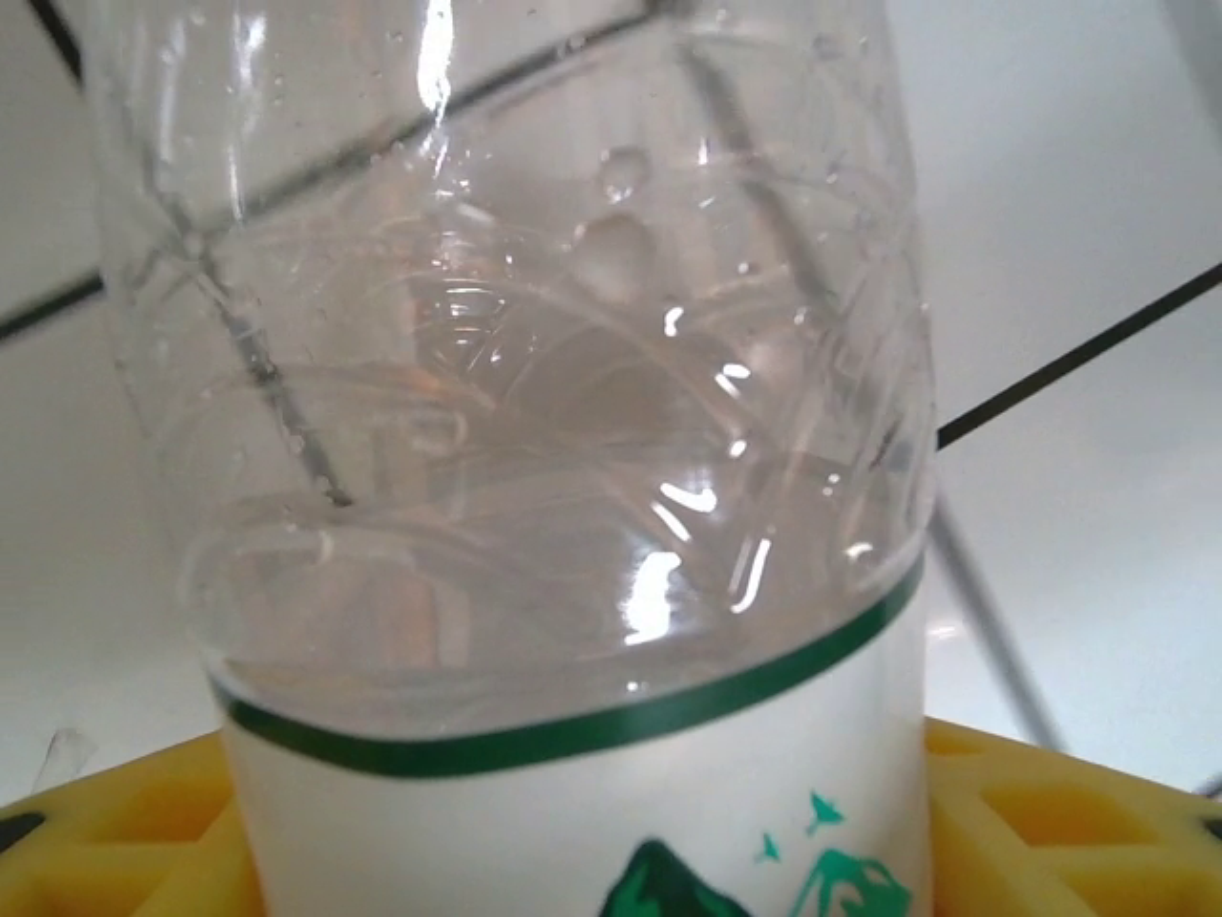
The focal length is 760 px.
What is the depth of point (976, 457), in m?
0.153
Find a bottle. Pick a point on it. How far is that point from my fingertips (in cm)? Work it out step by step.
Where the fingertips would meet: at (618, 737), depth ≈ 9.4 cm
Bottle: at (608, 234), depth ≈ 14.0 cm
Ahead = object depth − fingertip depth = 14.0 − 9.4 = 4.6 cm
Right of the fingertips ≈ -0.1 cm
Down from the fingertips ≈ -7.7 cm
Total distance = √(ahead² + right² + down²) = √(4.6² + (-0.1)² + (-7.7)²) = 9.0 cm
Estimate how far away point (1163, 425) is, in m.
0.158
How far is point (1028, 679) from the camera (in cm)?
15.7
